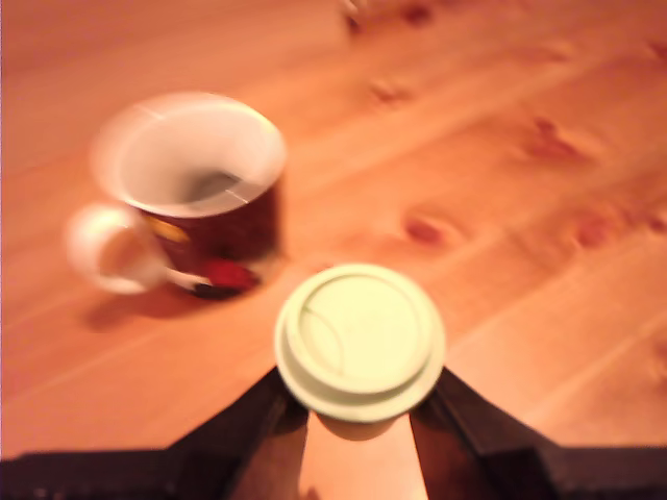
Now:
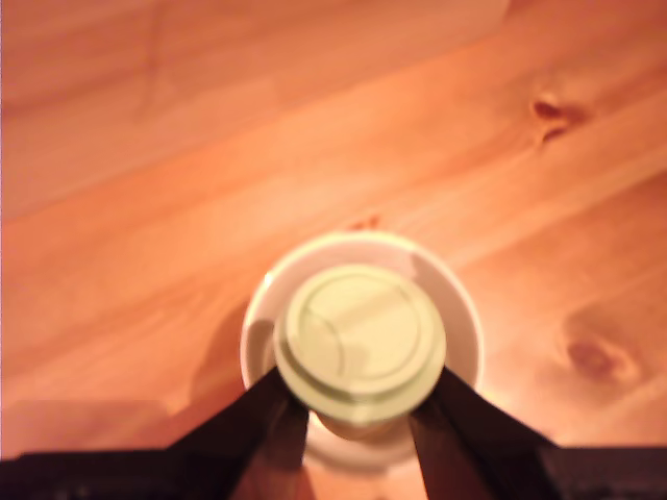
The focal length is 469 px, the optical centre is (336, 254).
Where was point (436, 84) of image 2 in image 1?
[303, 90]
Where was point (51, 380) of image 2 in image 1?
out of view
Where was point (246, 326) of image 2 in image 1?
[119, 161]
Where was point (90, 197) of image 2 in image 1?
[35, 173]
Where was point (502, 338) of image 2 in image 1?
[353, 225]
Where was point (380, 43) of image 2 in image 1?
[254, 61]
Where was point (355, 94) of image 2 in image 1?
[243, 99]
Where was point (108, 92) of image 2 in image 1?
[48, 81]
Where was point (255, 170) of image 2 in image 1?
hidden
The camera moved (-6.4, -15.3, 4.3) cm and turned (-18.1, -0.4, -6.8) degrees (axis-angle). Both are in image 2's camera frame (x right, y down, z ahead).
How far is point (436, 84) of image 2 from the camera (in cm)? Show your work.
Match in image 1: (303, 90)
Lens distortion: small
Without the rotation = (303, 90) rotated by (18.1, 0.4, 6.8) degrees = (334, -107)
Disparity in y = -107 - 84 = -191 px
Pixels from centre = -107 - 254 = -361 px
Depth = (focal length * move down - pixels from centre * move ahead) / disparity = (469 * (-15.3) - (-361) * 4.3) / (-191) = (-7175.7 - (-1552.3)) / (-191) = -5623.4 / (-191) = 29.4 cm
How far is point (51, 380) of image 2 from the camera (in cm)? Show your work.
Match in image 1: out of view, so can't triangulate
Depth by eye ≈ 22.4 cm
